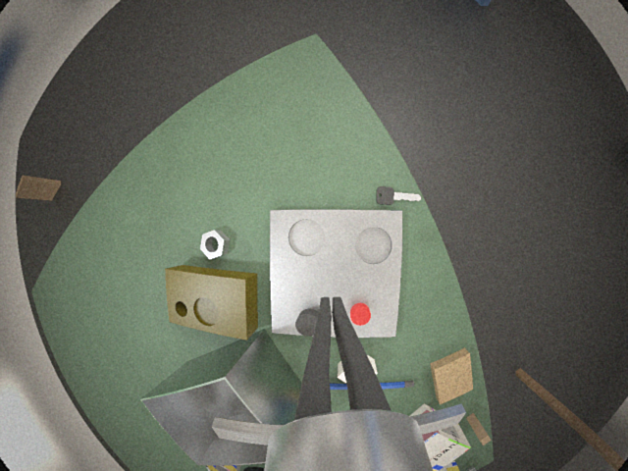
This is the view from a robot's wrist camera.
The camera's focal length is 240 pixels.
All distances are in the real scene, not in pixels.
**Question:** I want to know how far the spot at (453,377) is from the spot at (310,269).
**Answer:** roughly 246 millimetres

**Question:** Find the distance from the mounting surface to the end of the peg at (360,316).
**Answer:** roughly 13 millimetres

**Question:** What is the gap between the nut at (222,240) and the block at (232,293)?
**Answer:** roughly 15 millimetres

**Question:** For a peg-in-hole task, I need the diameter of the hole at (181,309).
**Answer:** roughly 21 millimetres

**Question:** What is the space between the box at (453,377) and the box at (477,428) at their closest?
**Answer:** roughly 79 millimetres

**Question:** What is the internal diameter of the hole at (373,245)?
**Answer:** roughly 41 millimetres

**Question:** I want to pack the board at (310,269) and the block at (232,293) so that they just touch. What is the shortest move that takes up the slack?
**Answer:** roughly 20 millimetres

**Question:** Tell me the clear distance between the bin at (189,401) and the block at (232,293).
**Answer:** roughly 4 millimetres

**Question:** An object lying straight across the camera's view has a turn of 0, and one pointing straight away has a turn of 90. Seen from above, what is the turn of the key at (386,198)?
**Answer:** roughly 3°

